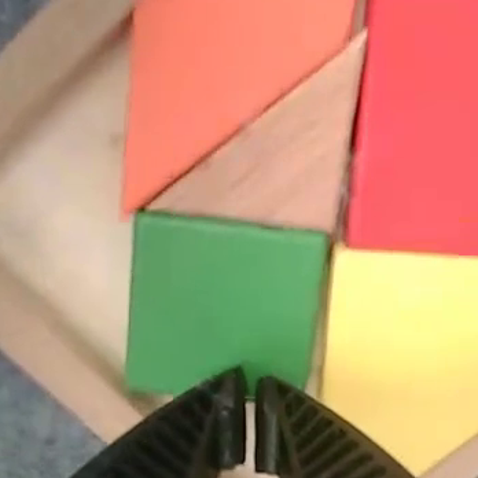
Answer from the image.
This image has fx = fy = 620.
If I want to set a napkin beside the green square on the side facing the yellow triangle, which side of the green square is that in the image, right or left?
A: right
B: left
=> A
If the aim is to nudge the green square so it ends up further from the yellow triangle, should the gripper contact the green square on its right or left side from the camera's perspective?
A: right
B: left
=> A
